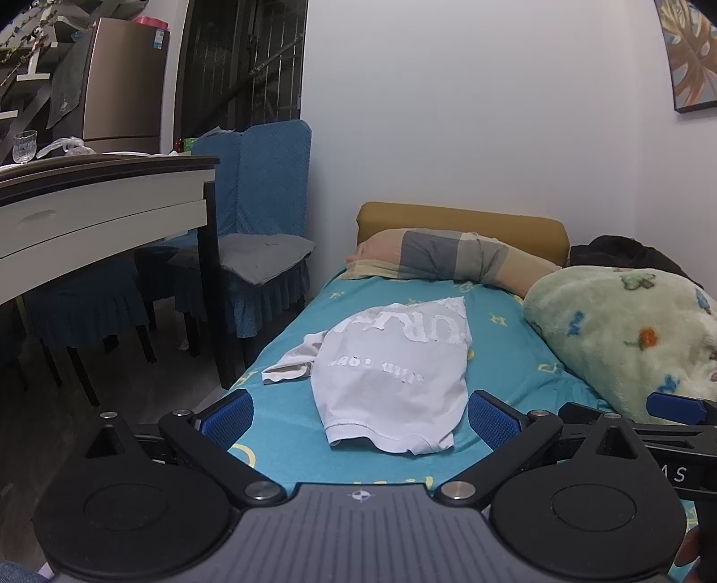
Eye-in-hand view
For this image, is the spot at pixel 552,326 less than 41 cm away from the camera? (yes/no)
No
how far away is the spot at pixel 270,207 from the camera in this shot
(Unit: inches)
It's about 50.8 in away.
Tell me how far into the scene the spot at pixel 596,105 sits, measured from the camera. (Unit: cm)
93.5 cm or so.
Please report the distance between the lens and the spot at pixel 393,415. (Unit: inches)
It's 15.7 in away.
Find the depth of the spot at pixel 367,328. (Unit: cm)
The camera is 49.0 cm from the spot at pixel 367,328.
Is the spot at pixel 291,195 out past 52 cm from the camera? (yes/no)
Yes
